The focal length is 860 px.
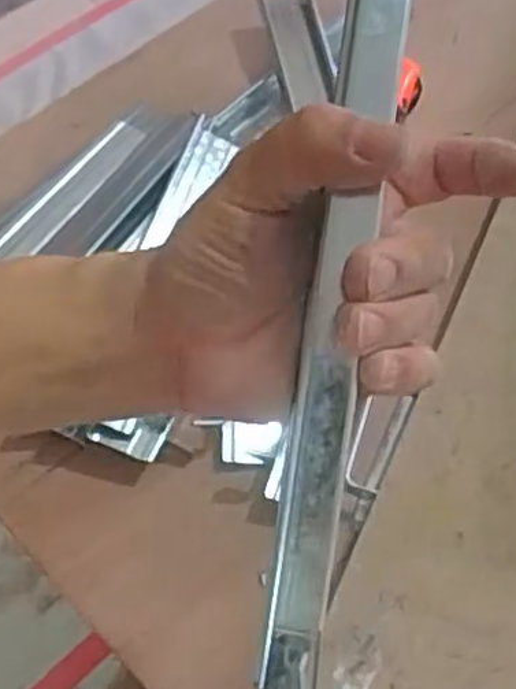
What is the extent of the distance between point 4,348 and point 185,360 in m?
0.063

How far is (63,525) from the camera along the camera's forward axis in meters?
0.575

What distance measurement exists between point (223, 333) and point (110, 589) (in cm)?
31.6

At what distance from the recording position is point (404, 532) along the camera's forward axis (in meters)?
0.520

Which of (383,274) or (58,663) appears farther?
(58,663)

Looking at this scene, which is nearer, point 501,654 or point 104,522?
point 501,654

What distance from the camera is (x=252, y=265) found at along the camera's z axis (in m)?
0.278

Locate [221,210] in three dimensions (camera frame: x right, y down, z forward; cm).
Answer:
(-1.1, -4.2, 27.1)

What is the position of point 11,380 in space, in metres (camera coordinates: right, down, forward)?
(-0.086, 0.012, 0.308)

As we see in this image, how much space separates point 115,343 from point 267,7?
59.0 cm

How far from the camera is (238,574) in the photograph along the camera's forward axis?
0.546m

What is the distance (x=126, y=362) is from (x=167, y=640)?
289mm

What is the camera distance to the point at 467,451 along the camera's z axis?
1.781ft

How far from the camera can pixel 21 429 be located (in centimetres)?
31.5

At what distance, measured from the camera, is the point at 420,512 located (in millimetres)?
525

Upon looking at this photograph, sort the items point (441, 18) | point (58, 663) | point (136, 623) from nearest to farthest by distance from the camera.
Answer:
1. point (136, 623)
2. point (441, 18)
3. point (58, 663)

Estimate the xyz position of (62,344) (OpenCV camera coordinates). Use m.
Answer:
(-0.067, 0.000, 0.303)

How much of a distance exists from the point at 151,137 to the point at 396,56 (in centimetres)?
48.7

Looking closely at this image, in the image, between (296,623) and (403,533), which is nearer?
(296,623)

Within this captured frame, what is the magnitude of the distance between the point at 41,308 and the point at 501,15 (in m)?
0.671

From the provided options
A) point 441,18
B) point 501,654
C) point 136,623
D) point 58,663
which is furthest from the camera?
point 58,663

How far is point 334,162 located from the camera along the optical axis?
9.98 inches

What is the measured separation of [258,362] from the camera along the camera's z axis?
29.6 centimetres
